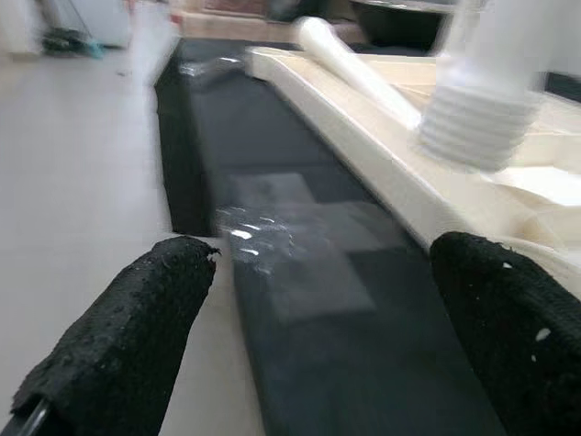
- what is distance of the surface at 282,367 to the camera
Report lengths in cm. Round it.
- Its depth is about 17 cm.
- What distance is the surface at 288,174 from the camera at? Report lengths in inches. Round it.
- Somewhere near 13 in.
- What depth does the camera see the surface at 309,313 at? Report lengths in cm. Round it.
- Its depth is about 20 cm.
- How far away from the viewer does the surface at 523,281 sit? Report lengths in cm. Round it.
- I'd say 7 cm.
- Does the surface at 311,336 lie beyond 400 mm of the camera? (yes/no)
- No
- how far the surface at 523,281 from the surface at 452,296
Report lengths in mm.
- Straight line: 22 mm.
